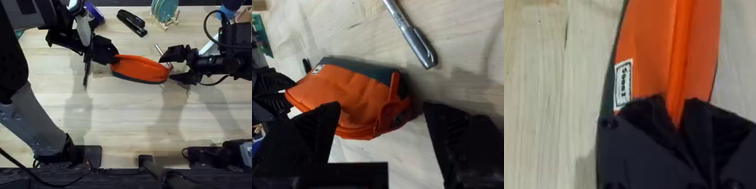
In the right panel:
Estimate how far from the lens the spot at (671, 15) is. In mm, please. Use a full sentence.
The depth of the spot at (671, 15) is 227 mm.
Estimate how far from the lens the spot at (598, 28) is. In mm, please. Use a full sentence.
The depth of the spot at (598, 28) is 316 mm.
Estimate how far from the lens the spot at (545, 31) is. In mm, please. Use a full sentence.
The depth of the spot at (545, 31) is 307 mm.
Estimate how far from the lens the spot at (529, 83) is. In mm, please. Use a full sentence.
The depth of the spot at (529, 83) is 284 mm.
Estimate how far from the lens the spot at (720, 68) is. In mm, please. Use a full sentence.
The depth of the spot at (720, 68) is 319 mm.
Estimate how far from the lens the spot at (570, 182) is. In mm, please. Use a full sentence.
The depth of the spot at (570, 182) is 257 mm.
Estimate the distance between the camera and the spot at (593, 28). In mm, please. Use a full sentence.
The depth of the spot at (593, 28) is 315 mm.
